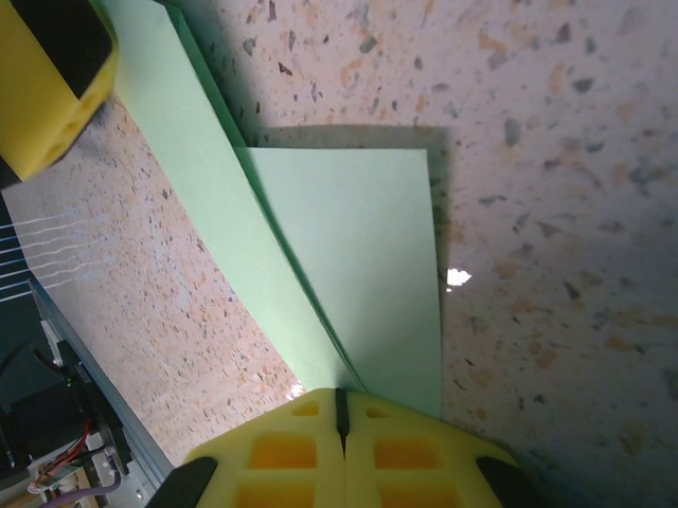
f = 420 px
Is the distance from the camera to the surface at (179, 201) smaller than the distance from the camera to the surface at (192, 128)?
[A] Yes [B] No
[B] No
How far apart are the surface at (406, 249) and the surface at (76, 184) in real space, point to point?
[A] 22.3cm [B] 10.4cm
[A] 22.3cm
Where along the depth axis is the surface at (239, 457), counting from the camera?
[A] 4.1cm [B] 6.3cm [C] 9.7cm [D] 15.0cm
[B] 6.3cm
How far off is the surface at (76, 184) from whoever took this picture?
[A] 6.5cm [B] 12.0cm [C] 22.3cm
[C] 22.3cm
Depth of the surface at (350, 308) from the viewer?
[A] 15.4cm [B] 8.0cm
[B] 8.0cm
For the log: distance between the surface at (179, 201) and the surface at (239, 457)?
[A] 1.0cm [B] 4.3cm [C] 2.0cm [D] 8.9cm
[D] 8.9cm
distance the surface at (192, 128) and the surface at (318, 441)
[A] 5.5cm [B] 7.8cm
[B] 7.8cm
